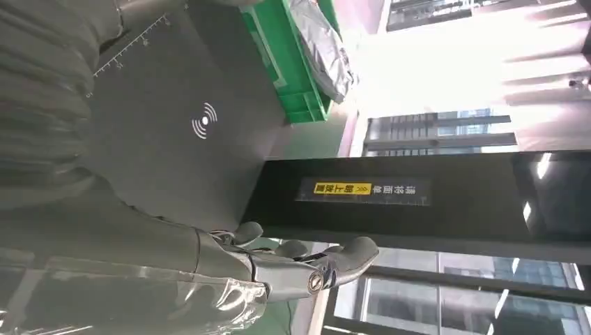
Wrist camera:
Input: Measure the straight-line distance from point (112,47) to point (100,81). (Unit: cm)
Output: Straight line: 3.3 centimetres.
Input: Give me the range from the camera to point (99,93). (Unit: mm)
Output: Somewhere near 255 millimetres.
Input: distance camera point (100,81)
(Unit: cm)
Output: Around 25.5 centimetres.
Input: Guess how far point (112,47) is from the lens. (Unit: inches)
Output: Estimated at 10.3 inches.
